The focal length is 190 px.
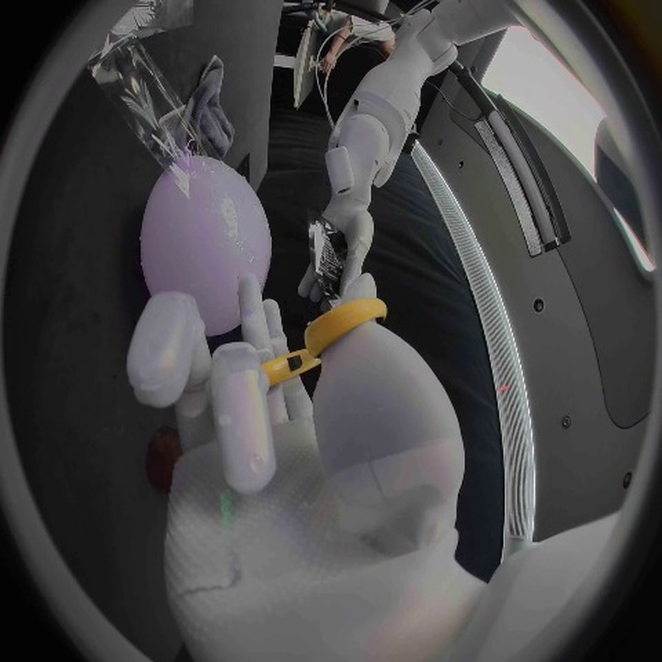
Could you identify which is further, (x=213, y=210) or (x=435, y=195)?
(x=435, y=195)

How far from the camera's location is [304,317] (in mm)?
801

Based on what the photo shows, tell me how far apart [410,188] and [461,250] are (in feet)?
2.467

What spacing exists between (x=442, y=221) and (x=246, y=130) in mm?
1938

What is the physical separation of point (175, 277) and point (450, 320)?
1384 millimetres

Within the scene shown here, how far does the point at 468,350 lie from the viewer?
1066 mm

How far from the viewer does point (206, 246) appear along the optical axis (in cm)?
13.6

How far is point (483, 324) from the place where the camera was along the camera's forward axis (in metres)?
1.174

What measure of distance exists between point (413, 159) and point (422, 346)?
245.4 centimetres

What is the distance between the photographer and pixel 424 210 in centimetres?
154.5

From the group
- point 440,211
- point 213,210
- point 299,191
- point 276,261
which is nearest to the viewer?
point 213,210

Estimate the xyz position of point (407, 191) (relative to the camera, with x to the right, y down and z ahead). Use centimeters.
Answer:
(83.2, -113.6, 159.7)

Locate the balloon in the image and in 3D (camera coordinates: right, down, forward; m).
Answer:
[208,242], at (-0.102, -0.061, 0.137)

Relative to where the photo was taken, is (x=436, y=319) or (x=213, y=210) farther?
(x=436, y=319)

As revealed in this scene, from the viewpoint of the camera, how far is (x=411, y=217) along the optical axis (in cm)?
141.3

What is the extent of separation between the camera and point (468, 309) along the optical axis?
3.976 ft

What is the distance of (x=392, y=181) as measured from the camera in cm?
154.8

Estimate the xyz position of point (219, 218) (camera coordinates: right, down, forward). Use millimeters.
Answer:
(-94, -79, 139)
